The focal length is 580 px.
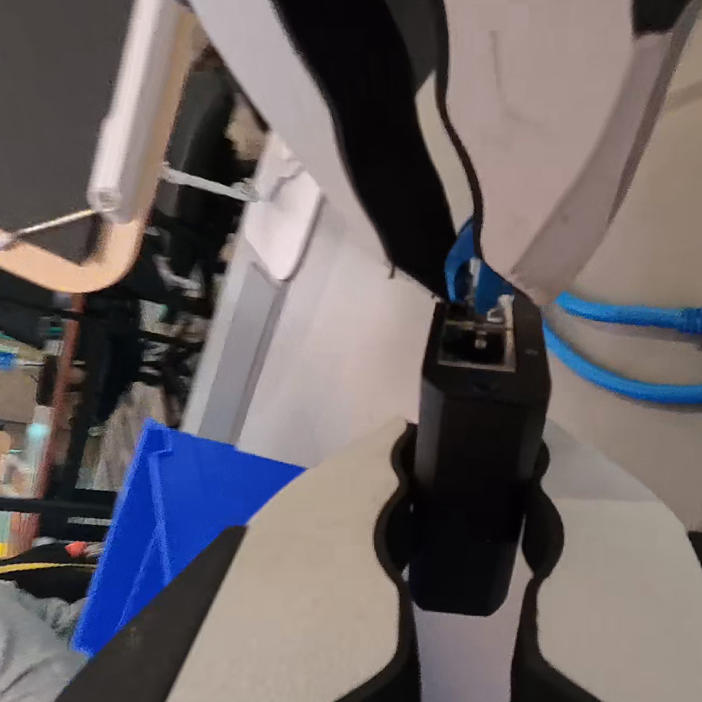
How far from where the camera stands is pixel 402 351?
1.086ft

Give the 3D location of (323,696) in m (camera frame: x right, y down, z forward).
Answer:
(-0.003, 0.040, 0.063)

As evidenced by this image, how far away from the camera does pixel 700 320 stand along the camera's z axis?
0.545 ft

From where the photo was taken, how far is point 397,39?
9.3cm

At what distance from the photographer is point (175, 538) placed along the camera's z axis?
28.5cm

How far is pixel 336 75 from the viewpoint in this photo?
0.292 ft

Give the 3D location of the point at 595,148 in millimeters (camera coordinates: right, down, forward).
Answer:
(28, -23, 68)

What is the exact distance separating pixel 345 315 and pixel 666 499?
26.7 cm

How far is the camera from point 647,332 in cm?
19.2

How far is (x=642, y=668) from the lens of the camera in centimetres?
5.9

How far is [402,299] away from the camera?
34.2 centimetres

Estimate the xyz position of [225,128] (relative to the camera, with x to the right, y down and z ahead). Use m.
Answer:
(-0.269, -0.509, 1.633)

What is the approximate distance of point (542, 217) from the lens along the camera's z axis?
0.080m
